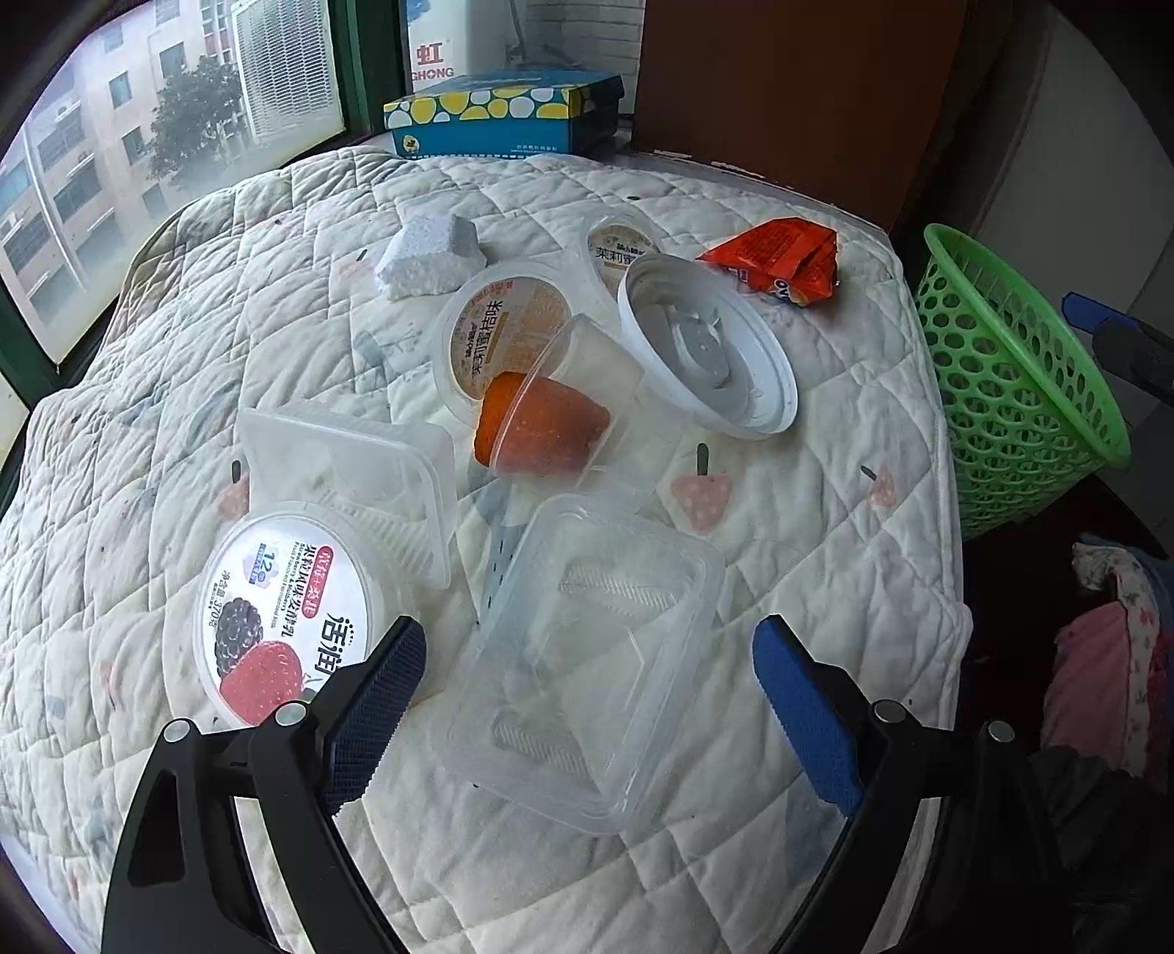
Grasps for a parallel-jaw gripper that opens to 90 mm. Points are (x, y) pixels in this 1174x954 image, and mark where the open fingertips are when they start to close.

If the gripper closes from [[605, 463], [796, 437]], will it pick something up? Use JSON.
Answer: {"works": false, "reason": "slips"}

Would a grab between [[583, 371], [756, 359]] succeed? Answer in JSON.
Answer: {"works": true}

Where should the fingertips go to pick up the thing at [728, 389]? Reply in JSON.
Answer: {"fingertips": [[598, 321], [760, 374]]}

